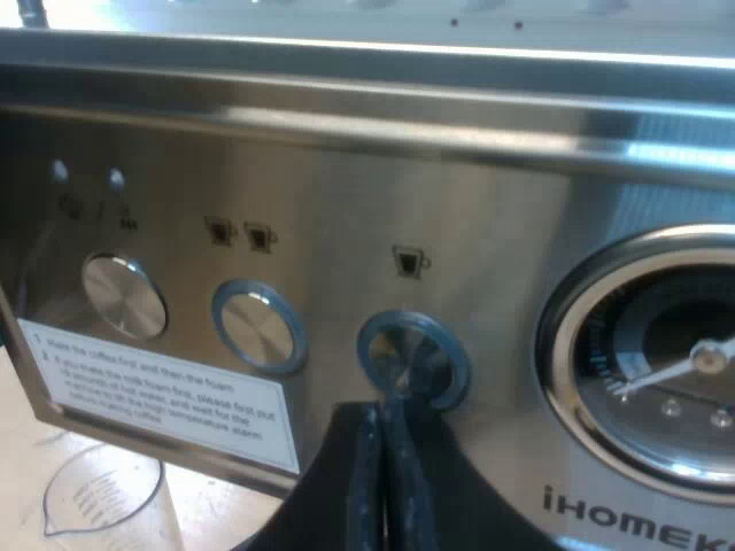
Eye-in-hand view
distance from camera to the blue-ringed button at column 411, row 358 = 11.8 cm.
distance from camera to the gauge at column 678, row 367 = 10.2 cm.
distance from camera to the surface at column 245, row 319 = 12.9 cm.
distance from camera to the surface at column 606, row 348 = 10.4 cm.
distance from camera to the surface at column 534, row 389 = 11.1 cm.
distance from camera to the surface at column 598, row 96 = 8.6 cm.
